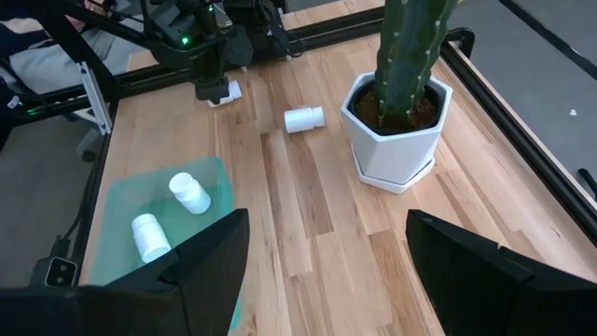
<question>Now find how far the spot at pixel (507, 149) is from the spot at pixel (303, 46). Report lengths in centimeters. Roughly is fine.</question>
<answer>48 centimetres</answer>
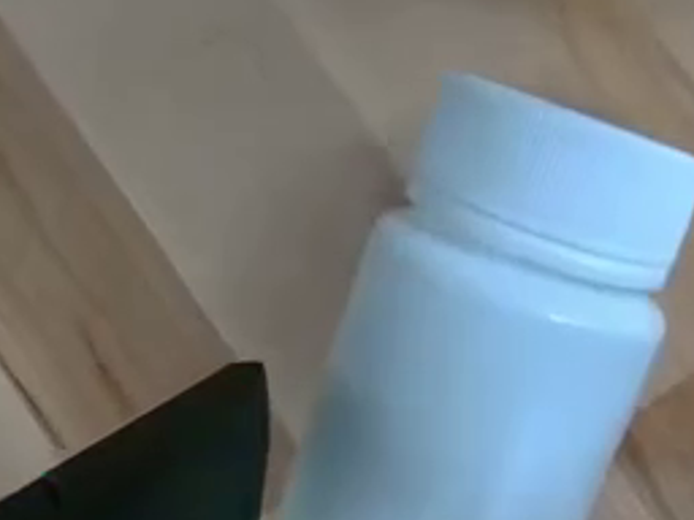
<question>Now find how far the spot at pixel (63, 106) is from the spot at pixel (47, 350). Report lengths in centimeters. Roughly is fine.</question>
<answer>4 centimetres</answer>
